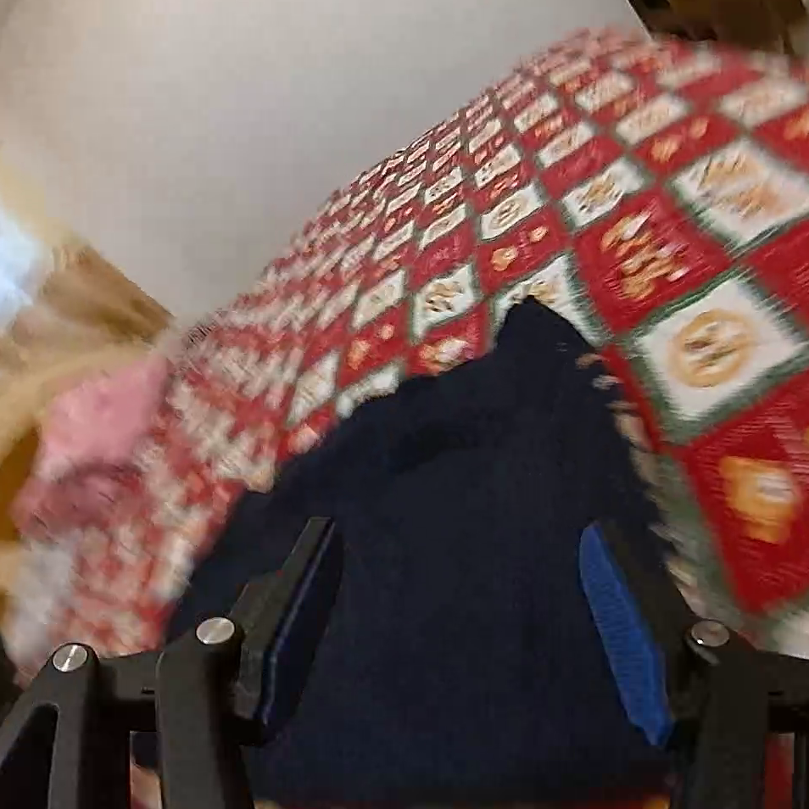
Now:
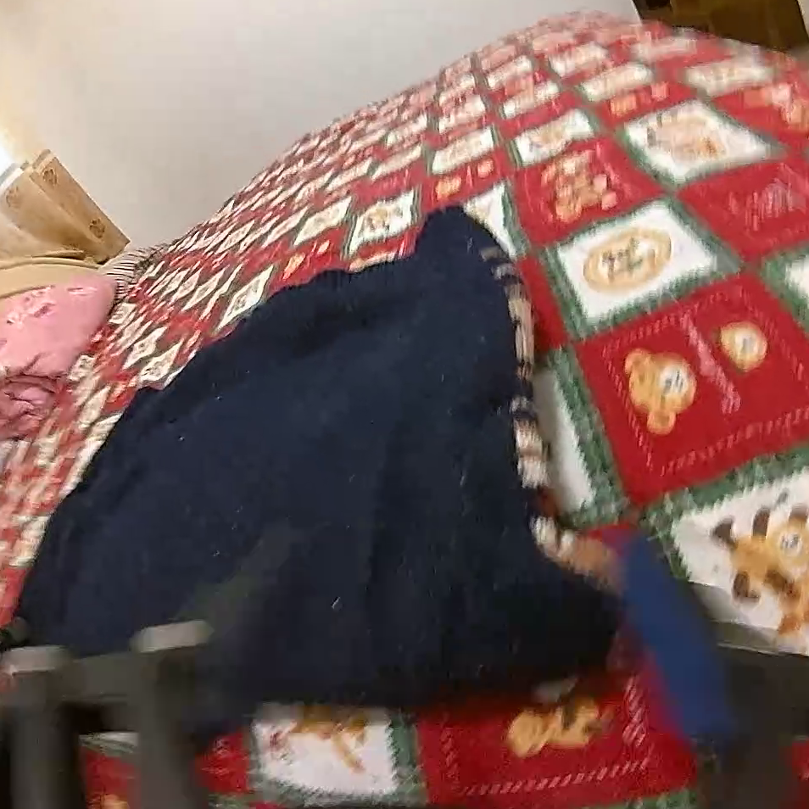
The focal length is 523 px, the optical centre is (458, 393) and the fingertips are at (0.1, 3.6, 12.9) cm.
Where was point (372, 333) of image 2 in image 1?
[478, 452]
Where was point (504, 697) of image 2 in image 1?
[640, 787]
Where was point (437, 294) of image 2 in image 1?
[532, 409]
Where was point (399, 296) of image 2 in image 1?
[497, 410]
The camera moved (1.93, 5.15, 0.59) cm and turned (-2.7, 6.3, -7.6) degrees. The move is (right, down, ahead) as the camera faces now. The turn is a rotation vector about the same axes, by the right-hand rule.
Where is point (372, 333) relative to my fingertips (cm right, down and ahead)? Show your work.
Match in image 1: (478, 452)
Lens distortion: small
With the camera's turn undone = (478, 452) rotated by (2.7, -6.3, 7.6) degrees = (414, 426)
Shift in y = 426 - 333 = 93 px
Pixels from centre = 426 - 393 = 33 px
Depth = (focal length × move down - pixels from centre × move ahead) / shift = (523 × 5.15 - 33 × 0.59) / 93 = (2693.45 - 19.47) / 93 = 2673.98 / 93 = 28.8 cm
Right of the camera = (x - centre x) × depth / focal length = (372 - 458) × 28.8 / 523 = -4.7 cm
Down from the camera = (y - centre y) × depth / focal length = (333 - 393) × 28.8 / 523 = -3.3 cm
From the fingertips = (right, down, depth) - fingertips = (-4.7, -3.3, 28.8) - (0.1, 3.6, 12.9) = (-4.8, -6.9, 15.9) cm
Between the fingers? no
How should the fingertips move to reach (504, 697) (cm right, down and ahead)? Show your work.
Match in image 1: (640, 787)
Lens distortion: too large to triangulate
Depth ≈ 15.4 cm
Right of the camera ≈ 1.5 cm
Down from the camera ≈ 10.2 cm
From the fingertips = (right, down, depth) - fingertips = (1.5, 10.2, 15.4) - (0.1, 3.6, 12.9) = (1.4, 6.6, 2.5) cm
Between the fingers? no
